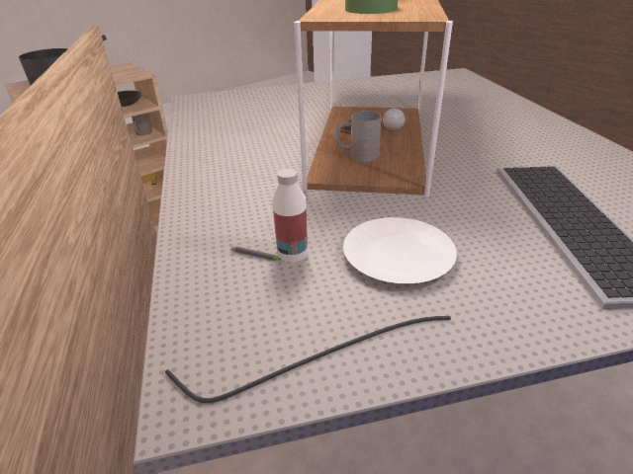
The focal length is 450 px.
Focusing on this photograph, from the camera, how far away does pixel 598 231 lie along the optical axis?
77.1 cm

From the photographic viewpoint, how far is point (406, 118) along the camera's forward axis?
1.25 meters

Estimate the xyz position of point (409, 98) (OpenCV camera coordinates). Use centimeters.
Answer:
(30.1, -44.7, 144.0)

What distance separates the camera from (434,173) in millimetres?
1004

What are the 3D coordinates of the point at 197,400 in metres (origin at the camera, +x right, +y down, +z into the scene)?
(-0.141, 0.194, 0.530)

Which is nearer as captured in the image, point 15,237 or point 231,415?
point 231,415

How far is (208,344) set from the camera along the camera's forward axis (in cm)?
60.7

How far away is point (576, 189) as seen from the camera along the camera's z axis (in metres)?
0.89

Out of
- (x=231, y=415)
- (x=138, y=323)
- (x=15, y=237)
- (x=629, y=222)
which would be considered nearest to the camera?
(x=231, y=415)

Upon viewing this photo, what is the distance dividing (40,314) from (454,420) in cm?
116.3

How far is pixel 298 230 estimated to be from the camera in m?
0.72

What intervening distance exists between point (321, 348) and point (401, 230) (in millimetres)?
300

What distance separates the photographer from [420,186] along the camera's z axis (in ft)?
3.04

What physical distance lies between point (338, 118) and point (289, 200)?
0.64 meters

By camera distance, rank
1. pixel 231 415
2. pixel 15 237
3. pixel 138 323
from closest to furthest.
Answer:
pixel 231 415, pixel 15 237, pixel 138 323

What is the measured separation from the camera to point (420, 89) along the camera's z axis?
127.9 cm

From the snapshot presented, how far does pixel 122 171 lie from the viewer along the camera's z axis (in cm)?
139.3

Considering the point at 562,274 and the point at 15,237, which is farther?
the point at 562,274

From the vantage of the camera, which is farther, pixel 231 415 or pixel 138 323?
pixel 138 323

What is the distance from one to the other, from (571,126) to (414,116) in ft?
1.36

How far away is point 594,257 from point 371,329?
1.282ft

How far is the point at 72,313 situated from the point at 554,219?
2.935 feet

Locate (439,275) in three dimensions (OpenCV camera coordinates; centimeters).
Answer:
(18.9, 5.9, 68.8)
